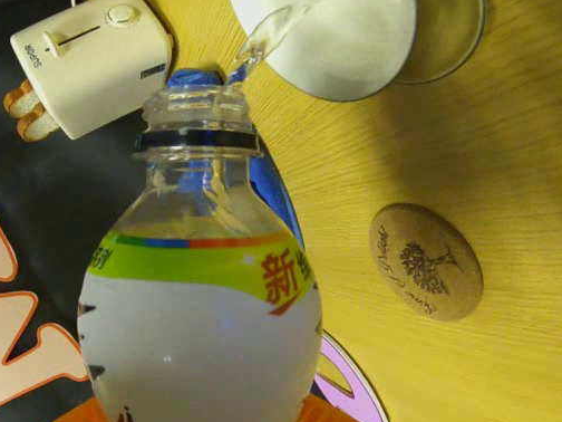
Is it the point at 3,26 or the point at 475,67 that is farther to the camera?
the point at 3,26

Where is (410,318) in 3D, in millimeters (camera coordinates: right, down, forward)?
(144, 125, 350)

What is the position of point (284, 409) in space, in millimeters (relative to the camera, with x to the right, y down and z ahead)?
(3, 58, 81)

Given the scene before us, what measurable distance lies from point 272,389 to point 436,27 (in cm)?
19.4

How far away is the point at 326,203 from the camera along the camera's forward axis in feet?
1.223

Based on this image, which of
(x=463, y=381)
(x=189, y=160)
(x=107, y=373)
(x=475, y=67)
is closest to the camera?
(x=107, y=373)

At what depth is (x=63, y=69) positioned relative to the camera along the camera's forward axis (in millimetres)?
313

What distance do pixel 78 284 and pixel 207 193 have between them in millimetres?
549

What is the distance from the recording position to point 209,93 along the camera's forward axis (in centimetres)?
9.6

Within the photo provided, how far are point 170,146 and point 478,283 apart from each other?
251mm

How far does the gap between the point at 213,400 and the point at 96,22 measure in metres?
0.431

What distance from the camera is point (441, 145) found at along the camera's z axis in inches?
8.34

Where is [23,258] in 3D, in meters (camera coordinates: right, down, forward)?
(-0.419, 0.083, 0.472)

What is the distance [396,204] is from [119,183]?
0.478m

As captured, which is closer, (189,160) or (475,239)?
(189,160)

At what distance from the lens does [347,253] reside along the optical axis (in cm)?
39.3

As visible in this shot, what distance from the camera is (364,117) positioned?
0.255 m

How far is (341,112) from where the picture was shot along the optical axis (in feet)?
0.892

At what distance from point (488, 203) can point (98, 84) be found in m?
0.424

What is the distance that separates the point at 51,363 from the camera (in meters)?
0.467

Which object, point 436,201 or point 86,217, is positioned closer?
point 436,201

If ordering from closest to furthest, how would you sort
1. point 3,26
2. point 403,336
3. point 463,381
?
1. point 463,381
2. point 403,336
3. point 3,26

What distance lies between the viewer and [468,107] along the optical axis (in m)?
0.178
